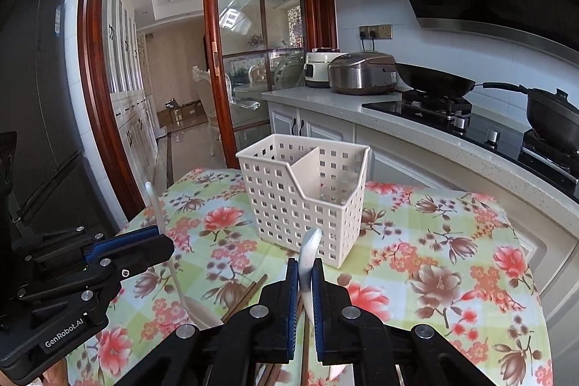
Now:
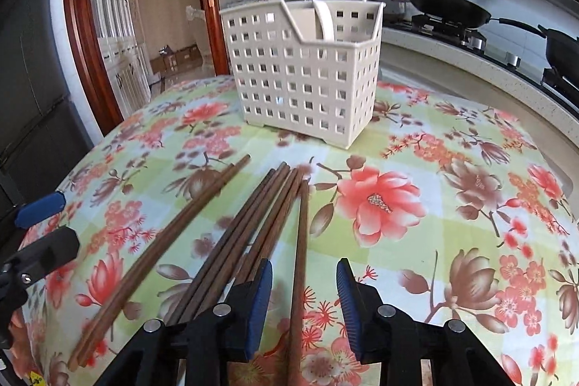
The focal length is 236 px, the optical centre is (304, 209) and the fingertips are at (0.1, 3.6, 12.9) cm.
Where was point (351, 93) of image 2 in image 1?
[340, 237]
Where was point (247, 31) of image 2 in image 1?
[260, 177]
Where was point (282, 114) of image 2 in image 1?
[289, 240]
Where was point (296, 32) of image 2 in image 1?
[299, 191]
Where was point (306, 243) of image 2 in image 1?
[308, 343]
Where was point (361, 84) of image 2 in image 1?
[348, 224]
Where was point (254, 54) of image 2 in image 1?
[266, 195]
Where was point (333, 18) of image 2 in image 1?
[328, 157]
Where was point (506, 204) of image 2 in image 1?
[461, 298]
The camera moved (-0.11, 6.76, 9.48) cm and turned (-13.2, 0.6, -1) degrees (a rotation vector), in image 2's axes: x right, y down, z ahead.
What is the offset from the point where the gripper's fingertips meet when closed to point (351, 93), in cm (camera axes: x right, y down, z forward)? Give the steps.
Same point in image 1: (340, 237)
Lens distortion: too large to triangulate
Depth by eye ≈ 18.0 cm
Right of the camera ≈ 4.0 cm
Down from the camera ≈ -9.8 cm
From the fingertips = (right, down, depth) − fingertips = (4.0, -9.8, 18.0) − (0.1, 3.6, 12.9) = (3.9, -13.4, 5.1) cm
Between the fingers? no
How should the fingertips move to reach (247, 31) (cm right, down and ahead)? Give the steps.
Same point in image 1: (260, 177)
Lens distortion: too large to triangulate
Depth by eye ≈ 17.6 cm
Right of the camera ≈ -5.6 cm
Down from the camera ≈ -17.3 cm
From the fingertips = (right, down, depth) − fingertips = (-5.6, -17.3, 17.6) − (0.1, 3.6, 12.9) = (-5.7, -20.9, 4.7) cm
Between the fingers? no
